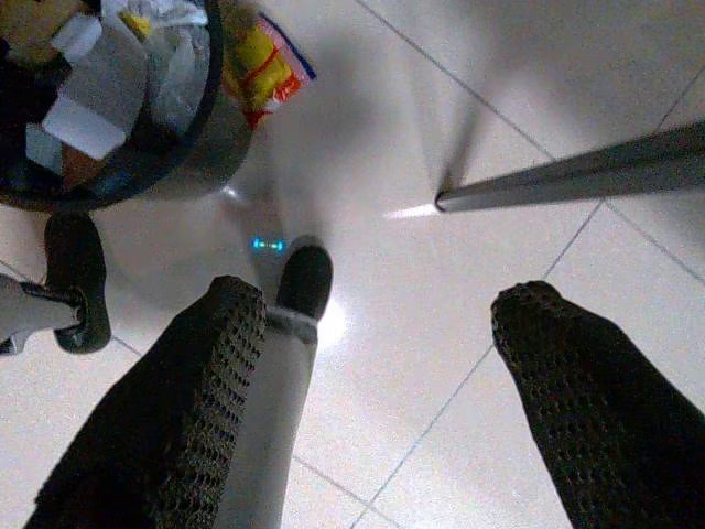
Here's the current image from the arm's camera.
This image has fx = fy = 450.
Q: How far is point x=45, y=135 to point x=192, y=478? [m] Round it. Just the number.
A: 0.47
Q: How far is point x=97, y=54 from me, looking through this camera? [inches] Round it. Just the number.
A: 15
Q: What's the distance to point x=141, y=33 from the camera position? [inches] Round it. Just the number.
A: 18
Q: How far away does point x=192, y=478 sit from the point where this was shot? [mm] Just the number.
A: 64
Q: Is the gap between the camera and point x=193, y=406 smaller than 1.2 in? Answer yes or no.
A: no
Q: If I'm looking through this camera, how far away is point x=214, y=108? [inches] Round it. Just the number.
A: 16
